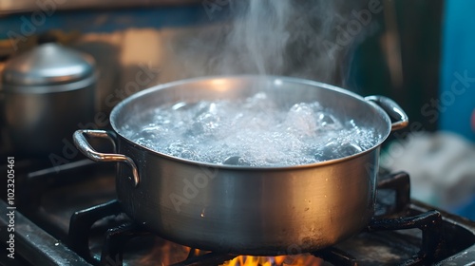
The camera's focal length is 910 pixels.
Measure longest side of the boiling water. Use inches. No need to be exact. Number only.
11
Work out whether the boiling water or the stainless steel pot at [248, 190] is the more distant one.
boiling water
Looking at this photo, what's the depth of the pot handle at [103, 156]? Use inches. No need to be exact. Number only.
33
